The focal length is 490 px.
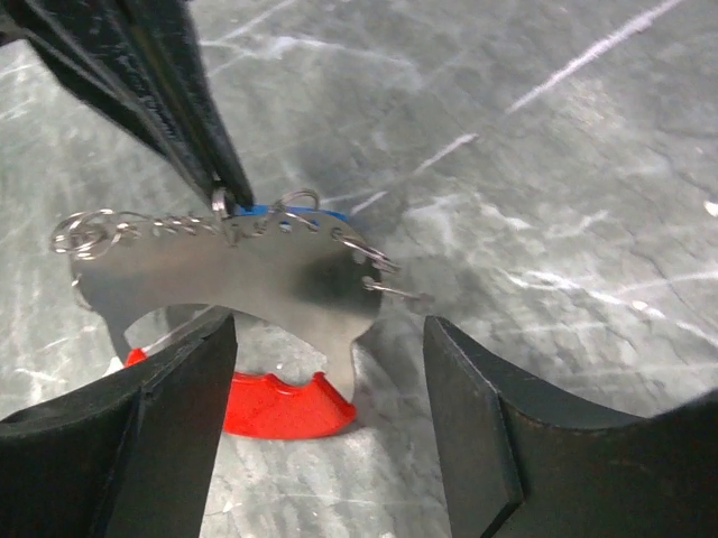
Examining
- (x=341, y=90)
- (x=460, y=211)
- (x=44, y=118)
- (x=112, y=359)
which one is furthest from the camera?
(x=44, y=118)

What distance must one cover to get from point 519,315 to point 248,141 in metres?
0.157

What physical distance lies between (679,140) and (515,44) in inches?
2.81

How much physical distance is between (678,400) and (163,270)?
0.534ft

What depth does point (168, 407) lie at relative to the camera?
0.308ft

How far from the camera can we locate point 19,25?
0.139 metres

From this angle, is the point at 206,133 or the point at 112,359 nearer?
the point at 206,133

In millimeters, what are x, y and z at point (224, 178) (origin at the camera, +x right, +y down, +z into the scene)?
(-41, -28, 148)

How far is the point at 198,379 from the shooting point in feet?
0.367

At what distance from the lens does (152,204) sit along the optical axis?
265 millimetres

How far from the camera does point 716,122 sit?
151 millimetres

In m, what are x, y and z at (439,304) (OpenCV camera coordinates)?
(0.029, 0.013, 0.175)

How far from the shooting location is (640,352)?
14.3cm

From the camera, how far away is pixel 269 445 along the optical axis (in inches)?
7.50

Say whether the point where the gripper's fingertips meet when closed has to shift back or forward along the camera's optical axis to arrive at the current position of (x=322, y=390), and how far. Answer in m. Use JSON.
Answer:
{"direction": "forward", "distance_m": 0.020}

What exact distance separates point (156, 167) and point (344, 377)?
176 millimetres

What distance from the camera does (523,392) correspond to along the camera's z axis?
0.274 feet

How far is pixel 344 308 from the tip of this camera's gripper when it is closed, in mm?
13

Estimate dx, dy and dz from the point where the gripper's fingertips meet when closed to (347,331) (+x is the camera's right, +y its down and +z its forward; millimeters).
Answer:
(5, 3, 15)

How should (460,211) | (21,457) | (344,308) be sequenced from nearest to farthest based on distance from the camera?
1. (21,457)
2. (344,308)
3. (460,211)

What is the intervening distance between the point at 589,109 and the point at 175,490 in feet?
0.559

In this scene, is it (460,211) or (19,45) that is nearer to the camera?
(460,211)

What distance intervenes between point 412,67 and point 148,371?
0.168 metres

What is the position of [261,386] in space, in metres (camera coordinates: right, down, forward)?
(-0.036, 0.043, 0.180)

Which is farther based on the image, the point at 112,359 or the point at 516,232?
the point at 112,359

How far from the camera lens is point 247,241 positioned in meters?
0.156

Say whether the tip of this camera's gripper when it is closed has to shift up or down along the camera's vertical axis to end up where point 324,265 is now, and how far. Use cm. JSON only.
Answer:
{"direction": "up", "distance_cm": 1.9}
